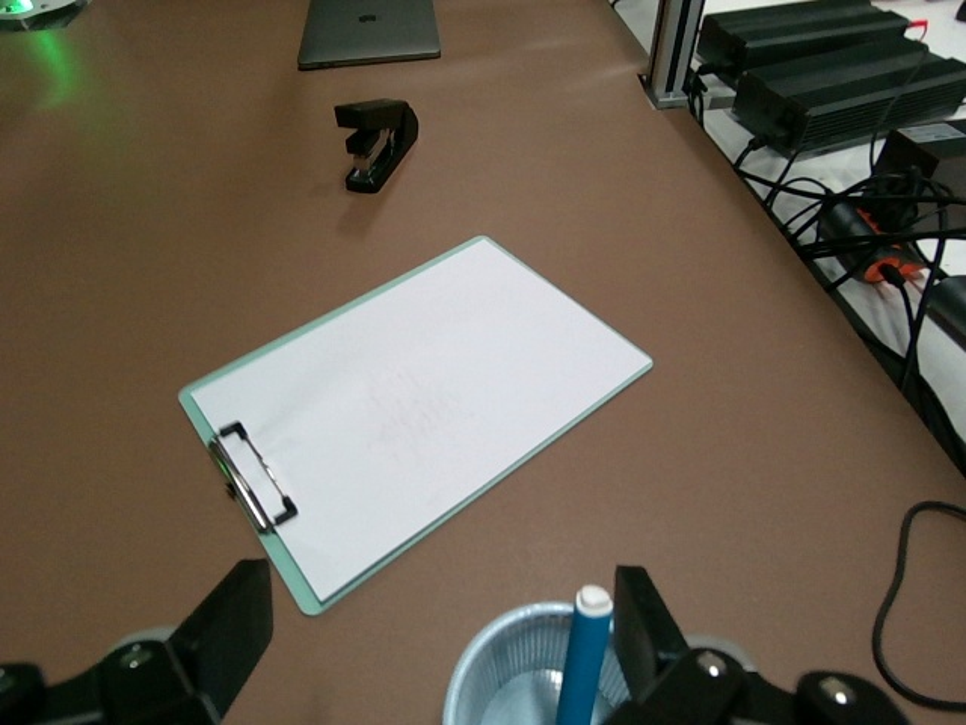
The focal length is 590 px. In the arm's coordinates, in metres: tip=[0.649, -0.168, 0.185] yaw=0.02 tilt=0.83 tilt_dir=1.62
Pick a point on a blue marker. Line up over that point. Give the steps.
Blue marker: pixel (581, 665)
Spot straight below the gripper: (468, 663)
Offset right in the image ≈ 0.046 m
Offset up in the image ≈ -0.001 m
Image right, in the arm's axes = (cos(yaw), sin(yaw)) = (cos(0.02), sin(0.02)) = (1.000, 0.020)
Image up, in the arm's axes = (-sin(yaw), cos(yaw)) = (-0.020, 1.000)
Move = offset right × image right + offset up × image up = 0.046 × (1.000, 0.020) + (-0.001) × (-0.020, 1.000) = (0.046, 0.000) m
Goal = tip + move = (0.649, -0.168) + (0.046, 0.000) = (0.695, -0.168) m
Length of the move = √(0.046² + 0.000²) = 0.046 m
Lined up to begin with (within 0.02 m)? 0.046 ≥ 0.02, so no
